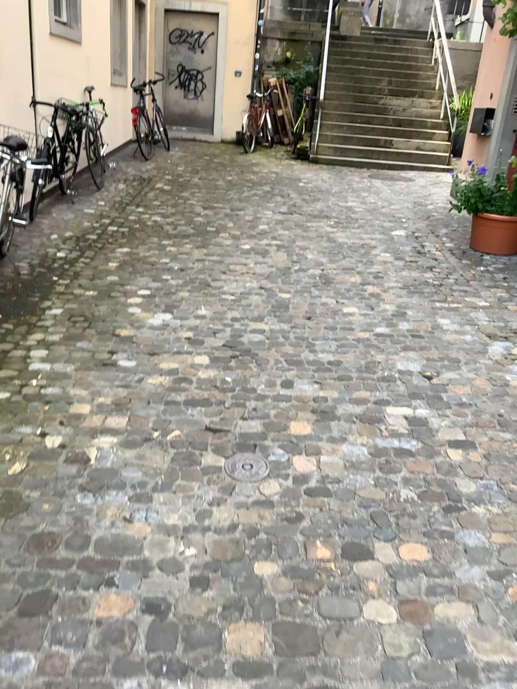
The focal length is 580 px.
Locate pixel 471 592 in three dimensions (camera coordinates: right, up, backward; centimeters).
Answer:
(69, -83, -187)

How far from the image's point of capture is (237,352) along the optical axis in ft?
10.9

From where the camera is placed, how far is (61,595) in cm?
179

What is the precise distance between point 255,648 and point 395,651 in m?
0.40

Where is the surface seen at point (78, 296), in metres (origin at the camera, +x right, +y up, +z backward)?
(-1.23, 0.28, -3.95)

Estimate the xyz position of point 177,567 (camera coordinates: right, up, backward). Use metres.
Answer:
(-0.26, -0.77, -1.91)

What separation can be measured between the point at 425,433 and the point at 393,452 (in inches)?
9.6

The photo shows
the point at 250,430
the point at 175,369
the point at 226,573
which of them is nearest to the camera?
the point at 226,573

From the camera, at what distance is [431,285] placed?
4.49 m

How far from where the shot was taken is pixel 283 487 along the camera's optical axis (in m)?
2.29

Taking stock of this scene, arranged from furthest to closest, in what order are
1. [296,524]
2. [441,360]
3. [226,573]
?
[441,360], [296,524], [226,573]

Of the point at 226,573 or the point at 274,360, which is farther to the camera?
the point at 274,360

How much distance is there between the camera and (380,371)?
3.21 m

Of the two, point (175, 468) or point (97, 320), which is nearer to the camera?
point (175, 468)

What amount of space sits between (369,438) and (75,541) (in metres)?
1.32

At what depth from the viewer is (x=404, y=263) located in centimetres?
495

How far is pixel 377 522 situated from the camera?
213 cm

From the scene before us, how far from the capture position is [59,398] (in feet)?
9.19

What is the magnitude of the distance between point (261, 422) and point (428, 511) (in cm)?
85

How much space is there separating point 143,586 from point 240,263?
10.6 ft

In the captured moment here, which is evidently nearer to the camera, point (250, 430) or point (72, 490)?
point (72, 490)

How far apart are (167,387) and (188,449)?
53 centimetres

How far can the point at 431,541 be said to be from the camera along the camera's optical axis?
206 centimetres
